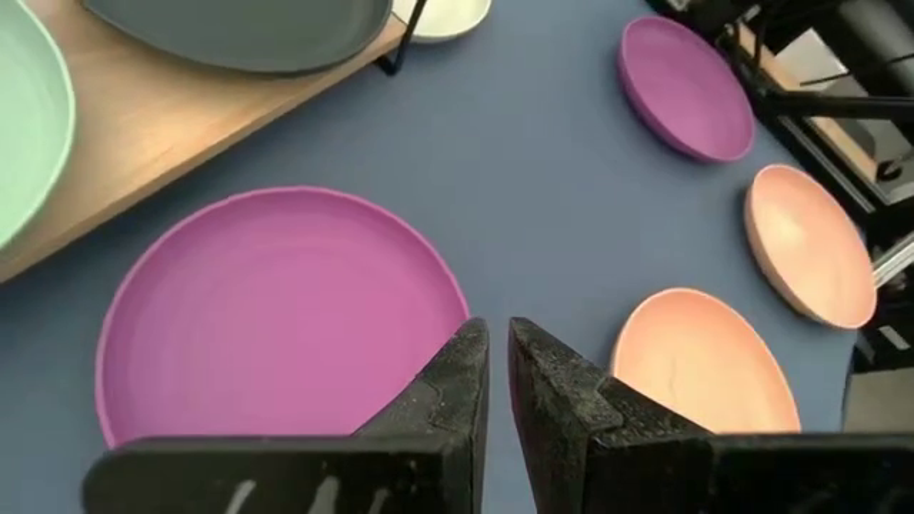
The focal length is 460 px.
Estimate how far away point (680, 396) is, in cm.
36.9
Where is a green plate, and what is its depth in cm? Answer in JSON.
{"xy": [36, 87], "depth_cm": 21.4}
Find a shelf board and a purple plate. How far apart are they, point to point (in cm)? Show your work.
Shelf board: pixel (166, 109), depth ~ 24.7 cm
Purple plate: pixel (287, 309), depth ~ 27.0 cm
Offset in the image plane ~ 12.4 cm
Depth offset = 27.0 - 24.7 = 2.3 cm
Distance = sqrt(offset in the image plane**2 + depth offset**2) = sqrt(12.4**2 + 2.3**2) = 12.6 cm
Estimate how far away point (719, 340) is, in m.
0.404
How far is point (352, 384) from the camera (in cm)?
26.9
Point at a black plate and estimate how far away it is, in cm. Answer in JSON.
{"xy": [264, 36], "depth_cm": 27.5}
